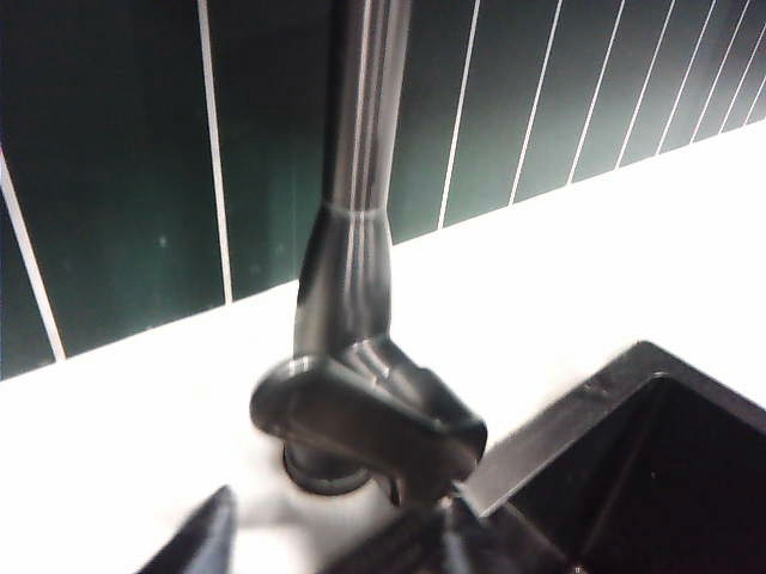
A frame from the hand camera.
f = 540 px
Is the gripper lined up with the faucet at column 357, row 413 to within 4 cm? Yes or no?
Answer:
Yes.
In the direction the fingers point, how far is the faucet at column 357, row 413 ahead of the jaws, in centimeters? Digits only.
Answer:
4.5
